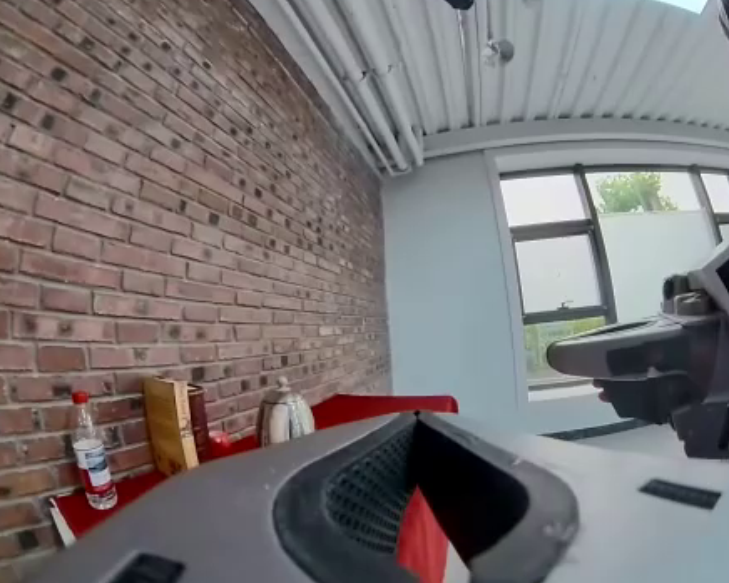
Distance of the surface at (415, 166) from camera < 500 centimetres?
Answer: yes
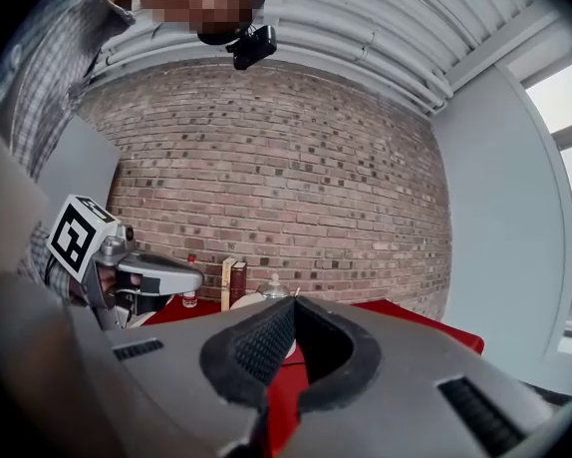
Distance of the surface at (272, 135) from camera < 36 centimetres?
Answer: no
